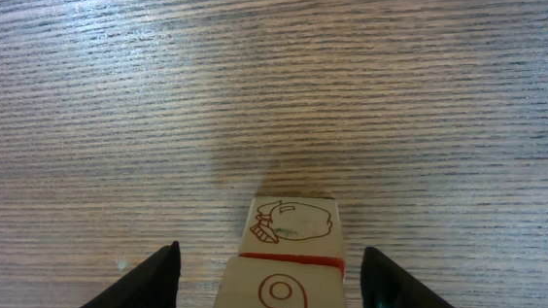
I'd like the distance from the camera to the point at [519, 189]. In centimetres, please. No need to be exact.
10 centimetres

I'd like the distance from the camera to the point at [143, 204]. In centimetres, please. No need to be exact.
12 centimetres

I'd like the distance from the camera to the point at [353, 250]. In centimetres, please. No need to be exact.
12 centimetres

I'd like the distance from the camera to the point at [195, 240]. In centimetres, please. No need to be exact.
12 centimetres

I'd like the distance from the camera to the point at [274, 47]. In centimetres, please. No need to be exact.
9 centimetres

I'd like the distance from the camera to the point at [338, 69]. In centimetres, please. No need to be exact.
9 centimetres

